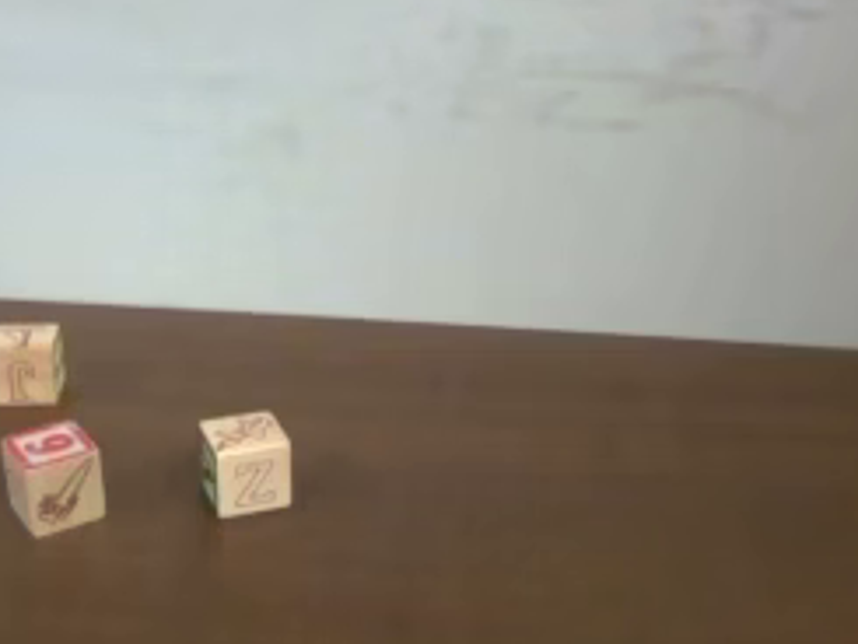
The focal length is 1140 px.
Prompt: the pale wooden cube at pixel (243, 442) how wide
a: 56mm
b: 35mm
Response: b

